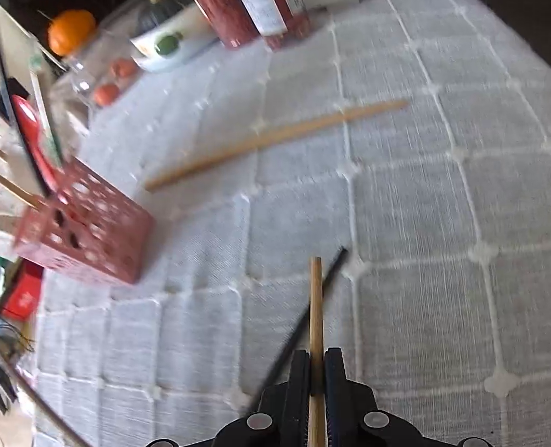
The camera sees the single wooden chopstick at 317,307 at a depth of 13.3cm.
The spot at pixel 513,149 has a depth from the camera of 16.1cm.
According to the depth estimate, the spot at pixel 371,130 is 21.5cm from the camera.
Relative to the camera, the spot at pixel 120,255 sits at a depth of 23.6cm.
